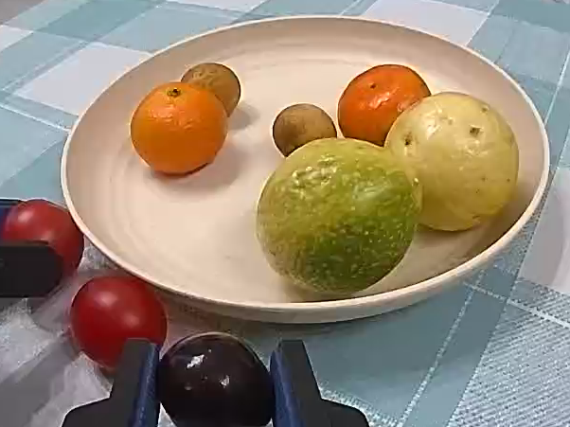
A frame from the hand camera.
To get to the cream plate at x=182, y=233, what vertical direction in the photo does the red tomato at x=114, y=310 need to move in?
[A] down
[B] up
B
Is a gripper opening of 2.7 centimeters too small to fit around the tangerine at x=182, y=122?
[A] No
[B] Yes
B
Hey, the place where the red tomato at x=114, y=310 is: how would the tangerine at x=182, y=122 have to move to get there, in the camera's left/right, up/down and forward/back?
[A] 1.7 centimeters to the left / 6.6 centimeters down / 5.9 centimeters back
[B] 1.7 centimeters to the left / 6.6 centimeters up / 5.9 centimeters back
A
